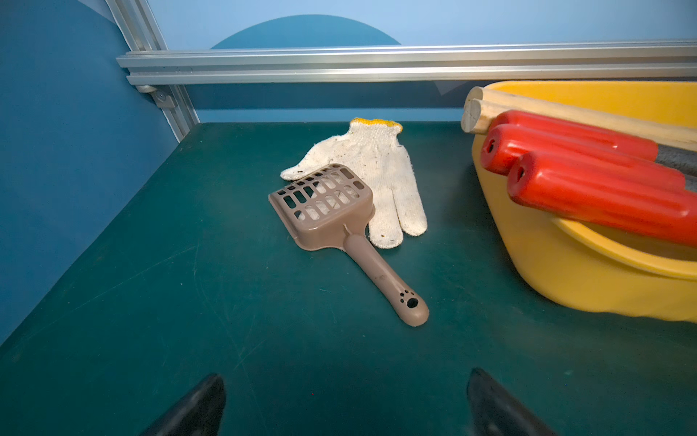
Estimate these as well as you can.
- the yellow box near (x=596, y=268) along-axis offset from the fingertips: 4.9 centimetres
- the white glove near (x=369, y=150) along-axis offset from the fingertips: 25.1 centimetres
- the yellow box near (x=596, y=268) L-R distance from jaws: 13.8 centimetres to the right
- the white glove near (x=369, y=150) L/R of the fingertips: right
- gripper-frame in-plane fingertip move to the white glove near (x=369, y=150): 3.1 centimetres to the right, 4.1 centimetres up
